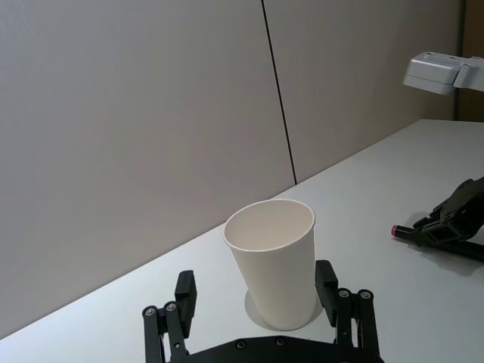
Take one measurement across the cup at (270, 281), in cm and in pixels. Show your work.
Real span ≈ 13.0 cm
Edge pixels: (268, 200), (272, 328)
Span in pixels = √((272 - 268)² + (328 - 200)²) = 128 px
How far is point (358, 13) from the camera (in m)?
0.557
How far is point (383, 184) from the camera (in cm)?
51.6
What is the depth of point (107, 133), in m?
0.393
